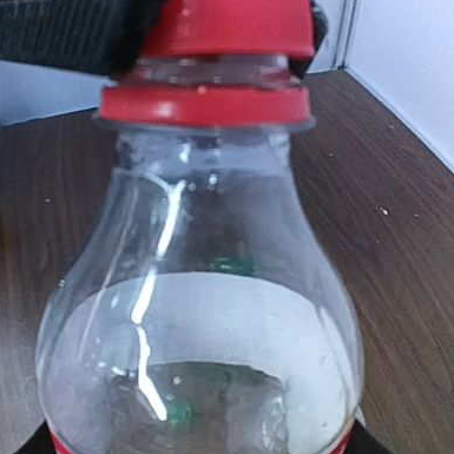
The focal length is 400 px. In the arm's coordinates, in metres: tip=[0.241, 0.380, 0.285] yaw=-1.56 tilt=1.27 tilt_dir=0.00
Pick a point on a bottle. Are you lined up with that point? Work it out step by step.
Bottle: pixel (201, 333)
Spot straight below the gripper: (198, 388)
Gap right in the image ≈ 0.000 m
Gap up in the image ≈ -0.007 m, after correcting for the viewing angle (in raw pixels, the point is above the landing spot)
Image right, in the arm's axes = (cos(yaw), sin(yaw)) = (cos(-1.56), sin(-1.56)) = (0.011, -1.000)
Image up, in the arm's axes = (-sin(yaw), cos(yaw)) = (1.000, 0.011)
Move = gap right × image right + gap up × image up = 0.000 × (0.011, -1.000) + (-0.007) × (1.000, 0.011) = (-0.007, 0.000) m
Target = tip + move = (0.241, 0.380) + (-0.007, 0.000) = (0.234, 0.380) m
Distance to move = √((-0.007)² + 0.000²) = 0.007 m
Lined up (within 0.02 m)? 0.007 < 0.02, so yes
